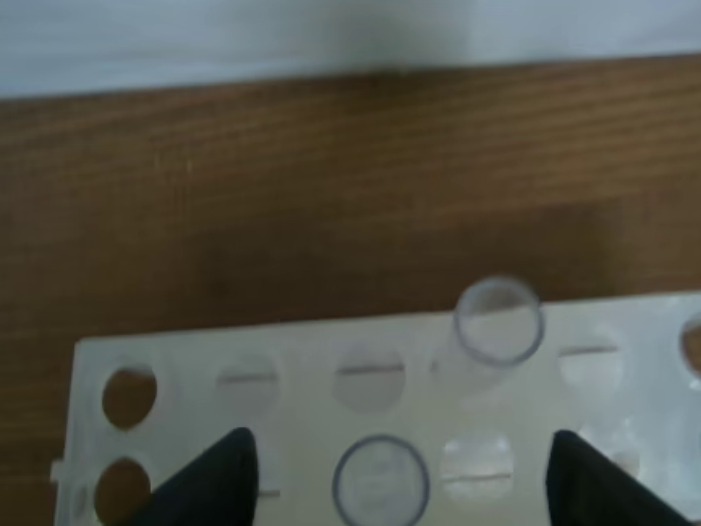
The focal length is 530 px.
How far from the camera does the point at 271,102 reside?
0.888 ft

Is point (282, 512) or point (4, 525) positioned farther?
point (4, 525)

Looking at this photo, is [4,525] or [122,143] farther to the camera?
[122,143]

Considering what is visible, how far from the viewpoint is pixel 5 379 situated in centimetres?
24.1

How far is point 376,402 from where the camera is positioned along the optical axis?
0.442 ft

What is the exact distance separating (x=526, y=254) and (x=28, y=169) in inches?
9.67

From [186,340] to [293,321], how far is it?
9.2cm

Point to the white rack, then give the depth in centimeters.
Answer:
(310, 356), 13.9 centimeters

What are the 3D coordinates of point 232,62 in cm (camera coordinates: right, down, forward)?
(-5.8, -9.9, 26.7)

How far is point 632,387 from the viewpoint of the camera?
0.128 metres

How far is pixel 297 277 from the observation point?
0.789ft

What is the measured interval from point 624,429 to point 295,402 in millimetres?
84

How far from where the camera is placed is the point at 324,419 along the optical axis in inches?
5.32

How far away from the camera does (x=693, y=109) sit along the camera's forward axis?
0.802ft

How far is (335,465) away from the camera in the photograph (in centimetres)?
13.2

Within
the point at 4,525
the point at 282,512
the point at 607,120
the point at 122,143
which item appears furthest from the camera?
the point at 122,143

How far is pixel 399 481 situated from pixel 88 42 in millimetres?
240

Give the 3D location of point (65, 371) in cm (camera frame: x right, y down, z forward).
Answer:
(-12.3, 4.7, 23.9)
